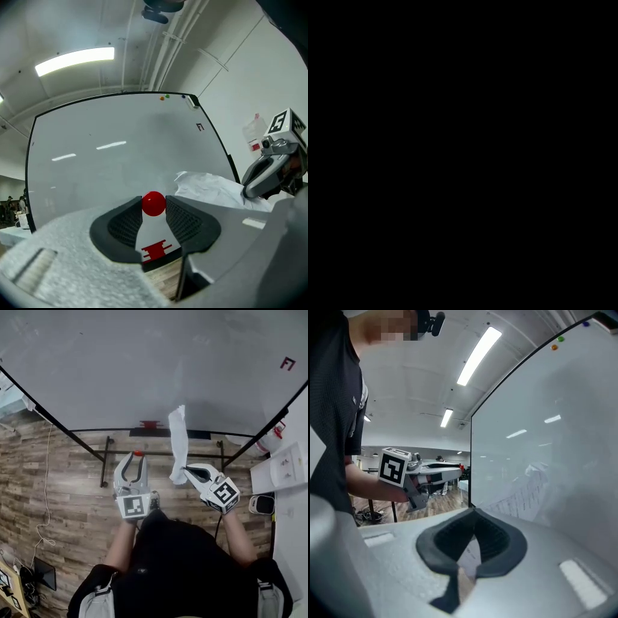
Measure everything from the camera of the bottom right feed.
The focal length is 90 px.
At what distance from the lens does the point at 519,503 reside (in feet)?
1.088

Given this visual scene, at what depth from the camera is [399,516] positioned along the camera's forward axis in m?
1.881

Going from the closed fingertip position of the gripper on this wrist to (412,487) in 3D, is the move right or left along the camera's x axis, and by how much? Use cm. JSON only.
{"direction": "left", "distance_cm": 12.8}

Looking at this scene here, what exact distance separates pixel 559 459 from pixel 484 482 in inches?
18.92

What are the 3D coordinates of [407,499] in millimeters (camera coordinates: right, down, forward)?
(-152, 93, 217)

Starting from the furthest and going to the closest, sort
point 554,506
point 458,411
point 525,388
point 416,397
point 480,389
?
1. point 458,411
2. point 416,397
3. point 480,389
4. point 525,388
5. point 554,506

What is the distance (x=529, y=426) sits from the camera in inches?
11.62

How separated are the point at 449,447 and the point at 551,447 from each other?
195.73 inches

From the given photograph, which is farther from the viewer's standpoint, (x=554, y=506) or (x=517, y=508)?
(x=517, y=508)

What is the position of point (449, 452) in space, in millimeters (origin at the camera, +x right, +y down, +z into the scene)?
(-886, -691, 5631)

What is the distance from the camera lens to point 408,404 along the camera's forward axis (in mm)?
3150

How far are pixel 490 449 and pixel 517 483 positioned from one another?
28.8 cm

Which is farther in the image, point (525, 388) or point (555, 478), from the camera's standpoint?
point (525, 388)

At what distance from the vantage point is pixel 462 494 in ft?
10.402

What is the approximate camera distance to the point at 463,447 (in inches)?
207.90

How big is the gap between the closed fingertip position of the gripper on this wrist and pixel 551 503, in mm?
304

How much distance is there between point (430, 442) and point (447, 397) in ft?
7.824

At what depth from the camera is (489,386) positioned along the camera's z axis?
2306 mm

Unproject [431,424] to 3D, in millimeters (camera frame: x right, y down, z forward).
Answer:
(-1696, -1995, 4427)

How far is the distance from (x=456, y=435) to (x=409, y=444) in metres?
2.516

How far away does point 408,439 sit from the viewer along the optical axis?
4.158m

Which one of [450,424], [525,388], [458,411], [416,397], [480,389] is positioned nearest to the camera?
[525,388]

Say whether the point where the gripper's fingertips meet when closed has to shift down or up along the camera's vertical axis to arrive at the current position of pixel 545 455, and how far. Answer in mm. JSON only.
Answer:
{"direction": "up", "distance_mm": 79}

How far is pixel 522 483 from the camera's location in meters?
0.328

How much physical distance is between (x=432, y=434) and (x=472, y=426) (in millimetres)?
4207

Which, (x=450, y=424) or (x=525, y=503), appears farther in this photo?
(x=450, y=424)

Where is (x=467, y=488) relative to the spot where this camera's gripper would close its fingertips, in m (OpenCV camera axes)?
(0.083, 0.674, 2.476)
